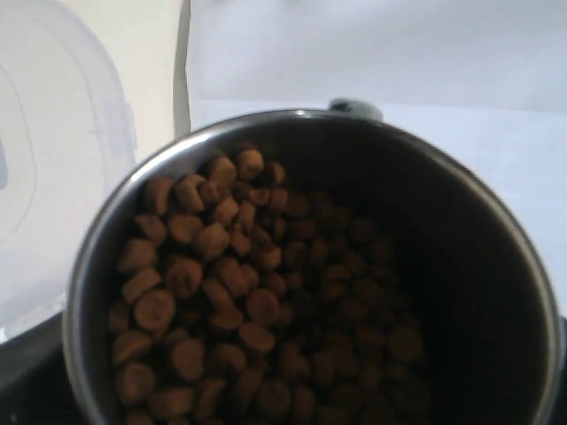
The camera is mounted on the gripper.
Which object has the greater depth, the spot at (174, 104) or the spot at (327, 296)? Answer in a sentence.
Answer: The spot at (174, 104) is further away.
From the camera, how far is the spot at (502, 302)? Use mm. Answer in a sentence.
Answer: It's 88 mm away.
How long would a straight line from the spot at (236, 50) to the spot at (327, 296) be? Use mm. Tell me briefly.
Answer: Approximately 369 mm.
Distance of the spot at (274, 153) from the lens? Use mm. Answer in a sentence.
Answer: Its depth is about 109 mm.
